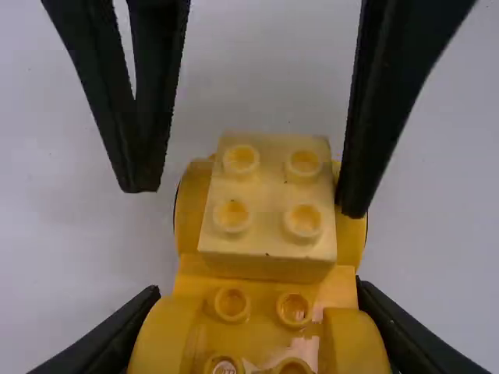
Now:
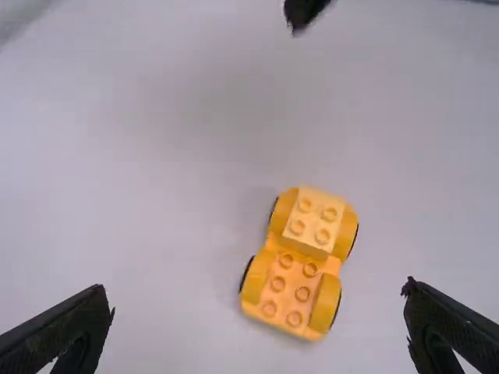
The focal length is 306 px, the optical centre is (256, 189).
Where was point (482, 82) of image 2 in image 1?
out of view
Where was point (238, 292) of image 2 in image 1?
out of view
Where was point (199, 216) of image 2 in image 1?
[41, 259]
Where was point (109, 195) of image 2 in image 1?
out of view
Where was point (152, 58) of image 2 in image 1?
out of view
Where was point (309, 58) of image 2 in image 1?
out of view
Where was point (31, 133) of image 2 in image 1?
out of view
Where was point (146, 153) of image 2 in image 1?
out of view
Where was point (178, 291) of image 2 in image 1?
out of view
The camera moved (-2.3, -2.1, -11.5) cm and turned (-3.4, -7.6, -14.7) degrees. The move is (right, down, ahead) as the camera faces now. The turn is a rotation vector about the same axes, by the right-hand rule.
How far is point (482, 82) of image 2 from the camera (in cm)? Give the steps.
Same point in image 1: out of view, so can't triangulate
Estimated depth ≈ 31.4 cm
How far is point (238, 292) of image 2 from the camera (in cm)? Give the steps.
Same point in image 1: out of view, so can't triangulate
Estimated depth ≈ 20.4 cm
